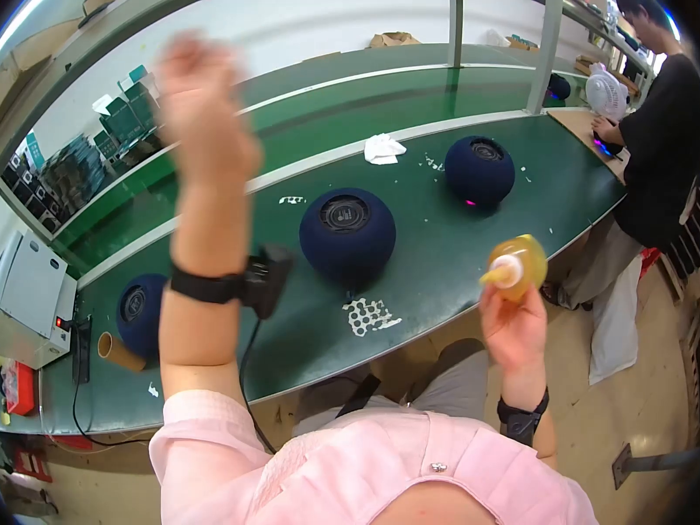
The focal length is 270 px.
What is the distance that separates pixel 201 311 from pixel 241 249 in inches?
2.53

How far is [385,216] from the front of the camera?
1.190ft

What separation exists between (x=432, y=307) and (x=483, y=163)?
0.261 m

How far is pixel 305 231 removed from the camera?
1.187 feet

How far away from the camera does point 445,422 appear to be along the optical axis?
0.777 feet

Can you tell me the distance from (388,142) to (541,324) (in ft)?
1.569

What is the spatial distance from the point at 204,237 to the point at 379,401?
449 millimetres

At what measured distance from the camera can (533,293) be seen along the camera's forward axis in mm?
244

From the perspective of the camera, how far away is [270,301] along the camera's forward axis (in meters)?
0.239

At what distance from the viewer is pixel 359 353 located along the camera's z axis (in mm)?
345

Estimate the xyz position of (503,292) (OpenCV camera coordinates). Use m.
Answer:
(0.158, 0.030, 0.244)

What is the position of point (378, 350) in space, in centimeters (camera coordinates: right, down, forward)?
(3.8, 11.7, 34.4)

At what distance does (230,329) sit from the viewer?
0.231 meters

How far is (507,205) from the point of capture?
1.514 ft

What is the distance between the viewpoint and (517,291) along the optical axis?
9.55 inches

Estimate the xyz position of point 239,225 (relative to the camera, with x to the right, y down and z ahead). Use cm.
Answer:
(-8.3, -2.8, 18.8)
